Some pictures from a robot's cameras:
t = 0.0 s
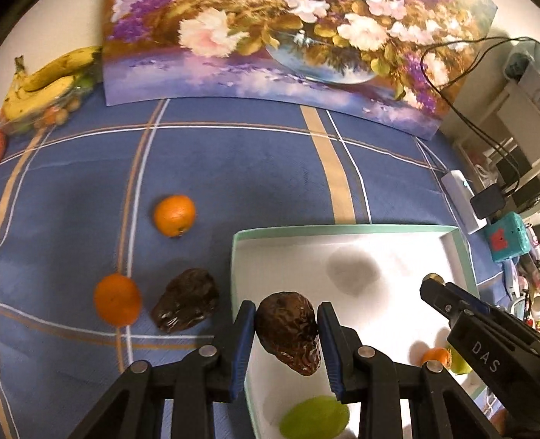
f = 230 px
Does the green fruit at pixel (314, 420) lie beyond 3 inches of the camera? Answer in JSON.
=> {"answer": true}
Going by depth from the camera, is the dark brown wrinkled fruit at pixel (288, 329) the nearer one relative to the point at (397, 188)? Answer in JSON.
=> {"answer": true}
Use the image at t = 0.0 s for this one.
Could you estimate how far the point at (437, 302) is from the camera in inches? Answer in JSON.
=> {"answer_in": 5}
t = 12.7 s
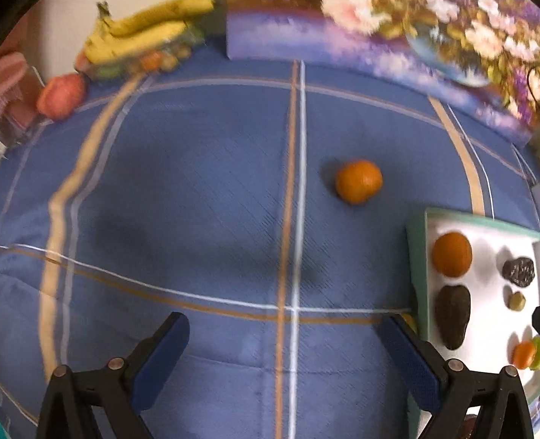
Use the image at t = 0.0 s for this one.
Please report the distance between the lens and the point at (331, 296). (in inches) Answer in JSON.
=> {"answer_in": 7}
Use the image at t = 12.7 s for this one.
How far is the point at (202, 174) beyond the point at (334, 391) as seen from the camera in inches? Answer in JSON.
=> {"answer_in": 2}
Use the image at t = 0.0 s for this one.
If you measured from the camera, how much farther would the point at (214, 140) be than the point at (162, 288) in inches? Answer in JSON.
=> {"answer_in": 3}
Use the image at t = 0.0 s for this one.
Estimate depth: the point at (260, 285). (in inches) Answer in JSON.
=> {"answer_in": 7}
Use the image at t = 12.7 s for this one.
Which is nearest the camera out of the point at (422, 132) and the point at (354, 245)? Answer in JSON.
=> {"answer": "point at (354, 245)"}
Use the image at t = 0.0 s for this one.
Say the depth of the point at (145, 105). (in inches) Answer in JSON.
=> {"answer_in": 10}
